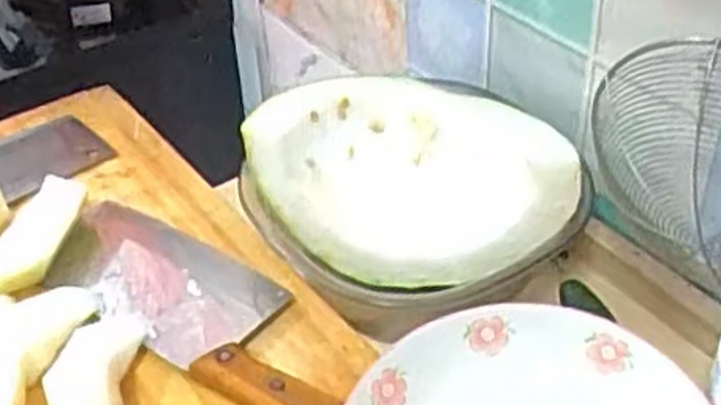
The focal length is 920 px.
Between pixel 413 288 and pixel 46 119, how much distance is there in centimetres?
35.6

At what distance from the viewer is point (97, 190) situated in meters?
0.704

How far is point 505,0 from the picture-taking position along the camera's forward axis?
24.96 inches

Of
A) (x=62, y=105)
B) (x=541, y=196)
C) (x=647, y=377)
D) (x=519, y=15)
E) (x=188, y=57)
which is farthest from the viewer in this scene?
(x=188, y=57)

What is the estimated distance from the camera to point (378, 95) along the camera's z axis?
650mm

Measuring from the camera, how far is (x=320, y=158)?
0.630m

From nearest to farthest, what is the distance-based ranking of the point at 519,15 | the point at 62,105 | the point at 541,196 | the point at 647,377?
the point at 647,377 < the point at 541,196 < the point at 519,15 < the point at 62,105

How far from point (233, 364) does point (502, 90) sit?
28.4 cm

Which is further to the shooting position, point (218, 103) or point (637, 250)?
point (218, 103)

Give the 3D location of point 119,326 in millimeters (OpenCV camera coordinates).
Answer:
(-150, 77, 575)

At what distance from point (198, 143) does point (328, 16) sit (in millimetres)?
234

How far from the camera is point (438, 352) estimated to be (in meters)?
0.530

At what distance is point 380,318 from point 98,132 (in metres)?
0.308

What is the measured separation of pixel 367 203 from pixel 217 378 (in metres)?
0.177

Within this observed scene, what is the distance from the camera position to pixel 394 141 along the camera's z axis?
2.142ft

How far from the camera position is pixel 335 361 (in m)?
0.575

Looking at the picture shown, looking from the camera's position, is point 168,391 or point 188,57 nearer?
point 168,391

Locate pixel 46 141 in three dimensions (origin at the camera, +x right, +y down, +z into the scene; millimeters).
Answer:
(-256, -50, 751)

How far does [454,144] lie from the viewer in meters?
0.640

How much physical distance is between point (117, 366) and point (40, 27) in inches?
21.79

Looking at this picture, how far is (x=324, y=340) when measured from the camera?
0.583 meters

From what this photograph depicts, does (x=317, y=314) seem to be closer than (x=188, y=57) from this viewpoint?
Yes

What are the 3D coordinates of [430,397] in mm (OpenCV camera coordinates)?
(39, 109, 519)
